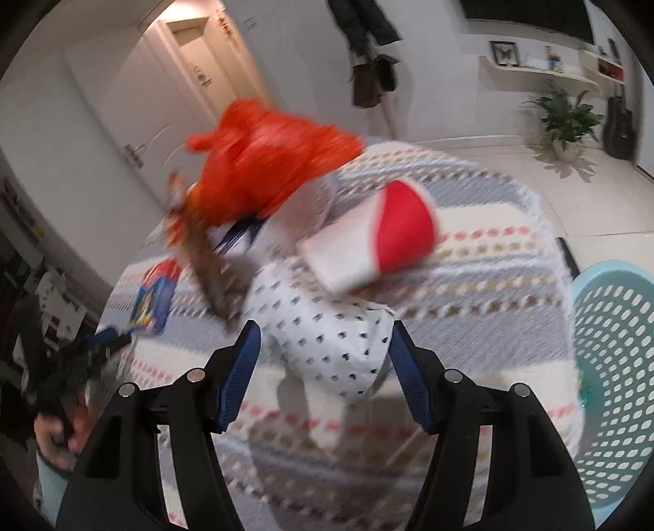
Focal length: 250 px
Is it pixel 399,76 or the white spotted paper bag at 327,331 that's closer to the camera?
That's the white spotted paper bag at 327,331.

I want to know how far the orange bag at 270,163 is from the camera. Report lengths in centimetres. No need to be exact.
Close to 12 cm.

What's the extra depth of pixel 471,140 beyond pixel 484,451 (centimetres)? No need to be exact.
Pixel 471,140 sits 128 cm further back.

